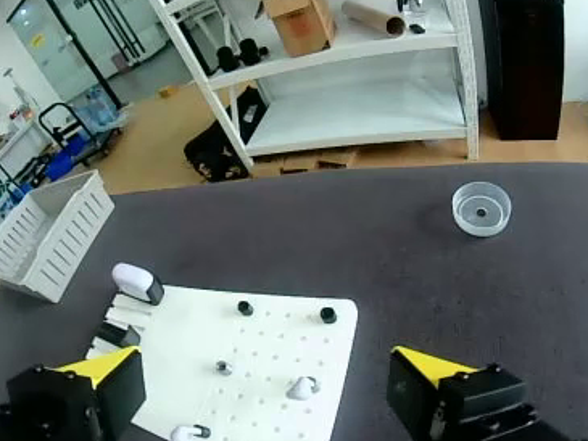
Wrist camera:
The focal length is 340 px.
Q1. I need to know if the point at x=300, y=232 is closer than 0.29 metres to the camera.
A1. no

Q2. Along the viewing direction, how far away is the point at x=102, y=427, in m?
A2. about 0.066 metres

